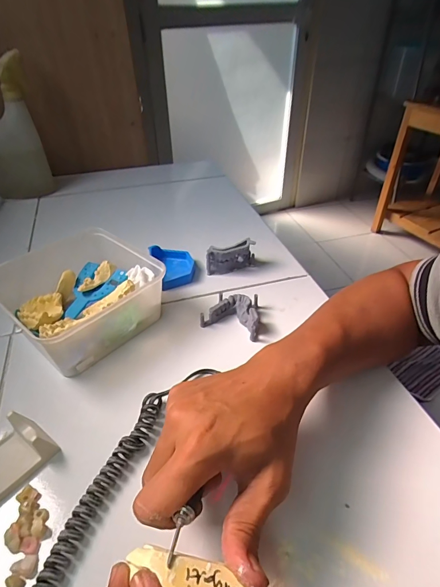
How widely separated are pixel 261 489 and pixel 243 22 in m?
1.774

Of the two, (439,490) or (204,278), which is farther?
(204,278)

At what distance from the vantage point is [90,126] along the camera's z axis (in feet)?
2.462

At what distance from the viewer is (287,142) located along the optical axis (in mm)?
1905

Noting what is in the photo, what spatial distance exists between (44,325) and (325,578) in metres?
0.341

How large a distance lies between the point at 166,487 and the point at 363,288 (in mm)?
285

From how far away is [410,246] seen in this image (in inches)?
74.70

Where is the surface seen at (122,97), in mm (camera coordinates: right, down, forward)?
(-196, -396, 726)

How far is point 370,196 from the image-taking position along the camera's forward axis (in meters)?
2.446

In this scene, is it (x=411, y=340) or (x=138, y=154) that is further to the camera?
(x=138, y=154)

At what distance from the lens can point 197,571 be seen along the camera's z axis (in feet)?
0.640

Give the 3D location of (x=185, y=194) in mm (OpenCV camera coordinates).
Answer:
(-73, -211, 767)

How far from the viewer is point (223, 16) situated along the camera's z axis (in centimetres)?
156.3

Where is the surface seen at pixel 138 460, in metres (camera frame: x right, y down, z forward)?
(-0.072, 0.147, 0.317)

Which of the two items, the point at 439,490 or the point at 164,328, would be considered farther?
the point at 164,328

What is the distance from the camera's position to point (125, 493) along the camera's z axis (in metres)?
0.296

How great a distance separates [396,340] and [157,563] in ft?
0.960

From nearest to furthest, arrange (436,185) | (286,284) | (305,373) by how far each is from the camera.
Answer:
(305,373) < (286,284) < (436,185)

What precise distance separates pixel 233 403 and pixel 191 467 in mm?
51

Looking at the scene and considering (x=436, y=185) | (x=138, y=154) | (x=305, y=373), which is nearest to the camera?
(x=305, y=373)

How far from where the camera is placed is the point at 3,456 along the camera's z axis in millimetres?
314

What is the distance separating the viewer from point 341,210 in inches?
88.27

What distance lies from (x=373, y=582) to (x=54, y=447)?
269 millimetres
